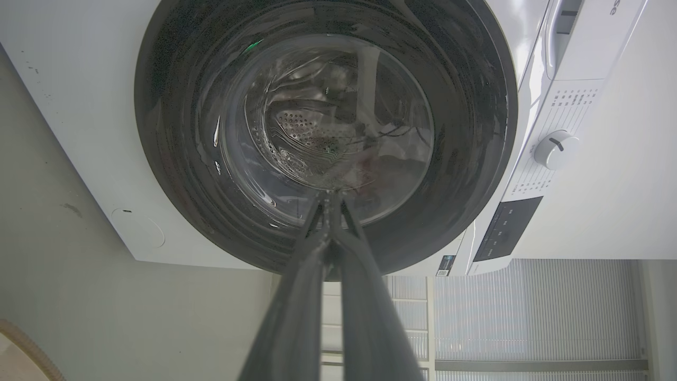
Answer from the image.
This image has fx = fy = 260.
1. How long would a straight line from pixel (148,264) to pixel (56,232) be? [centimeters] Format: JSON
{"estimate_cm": 24.9}
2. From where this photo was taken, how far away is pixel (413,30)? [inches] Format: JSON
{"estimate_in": 11.3}
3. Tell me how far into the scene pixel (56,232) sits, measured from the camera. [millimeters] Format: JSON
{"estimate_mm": 439}
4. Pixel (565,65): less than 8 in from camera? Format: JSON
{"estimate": false}
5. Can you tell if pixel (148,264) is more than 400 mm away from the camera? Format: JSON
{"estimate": true}
